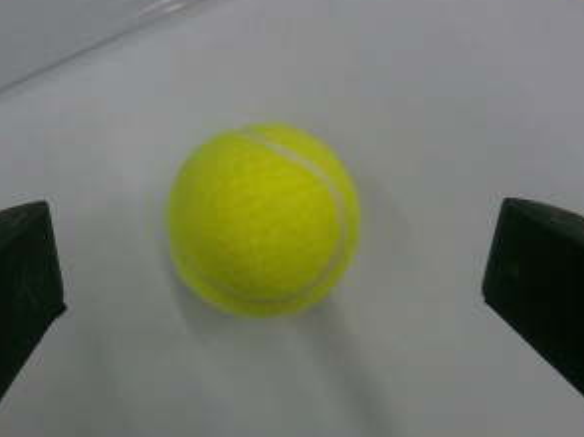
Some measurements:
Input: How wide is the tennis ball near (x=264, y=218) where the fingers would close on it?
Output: Maybe 62 millimeters.
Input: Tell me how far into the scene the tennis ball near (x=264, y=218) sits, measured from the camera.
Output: Maybe 124 millimeters.
